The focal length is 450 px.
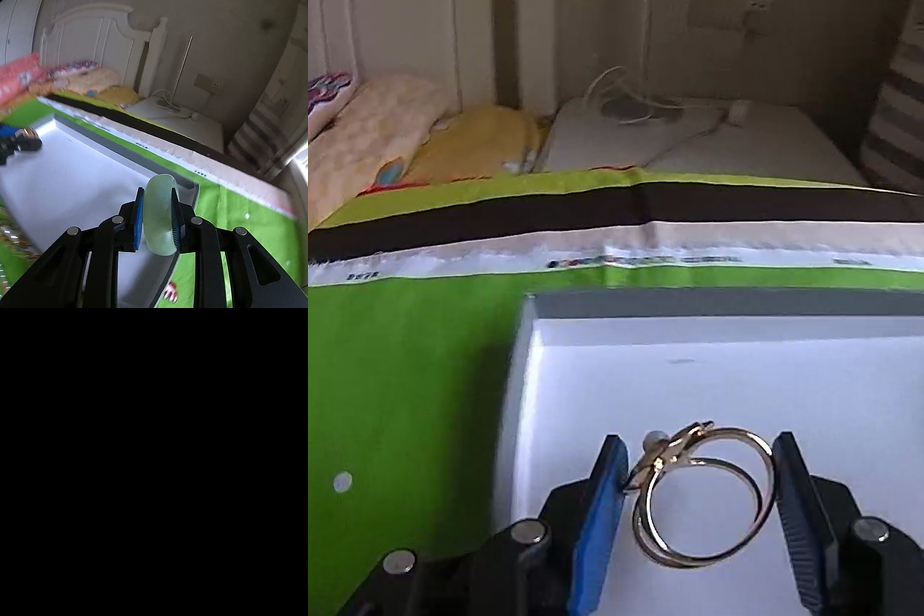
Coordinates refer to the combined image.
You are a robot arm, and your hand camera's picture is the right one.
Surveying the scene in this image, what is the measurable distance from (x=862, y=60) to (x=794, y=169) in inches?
17.26

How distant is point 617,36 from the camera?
77.1 centimetres

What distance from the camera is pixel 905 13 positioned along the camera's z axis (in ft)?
2.180

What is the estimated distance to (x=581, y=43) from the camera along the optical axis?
78.2cm

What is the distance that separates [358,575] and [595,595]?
12.1cm

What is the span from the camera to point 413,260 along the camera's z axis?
254 mm

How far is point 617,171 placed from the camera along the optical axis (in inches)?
12.65

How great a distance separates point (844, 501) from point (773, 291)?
0.120m

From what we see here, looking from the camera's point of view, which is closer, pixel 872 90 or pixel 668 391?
pixel 668 391

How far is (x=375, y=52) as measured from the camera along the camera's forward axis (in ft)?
2.407

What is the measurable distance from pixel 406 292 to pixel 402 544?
0.459ft

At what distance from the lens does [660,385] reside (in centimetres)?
18.2

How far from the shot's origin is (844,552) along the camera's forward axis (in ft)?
0.210

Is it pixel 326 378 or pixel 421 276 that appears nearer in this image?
pixel 326 378

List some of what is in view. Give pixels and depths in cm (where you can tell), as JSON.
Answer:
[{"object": "gold bangle", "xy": [702, 497]}, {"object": "shallow grey tray", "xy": [774, 303], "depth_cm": 18.8}, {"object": "green cloth", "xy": [376, 403], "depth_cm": 18.3}]

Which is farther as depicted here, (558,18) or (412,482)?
(558,18)

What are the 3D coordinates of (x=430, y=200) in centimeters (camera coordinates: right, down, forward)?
(-13.8, -7.9, 30.4)

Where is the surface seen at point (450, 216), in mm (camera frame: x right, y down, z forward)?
(-114, -62, 286)
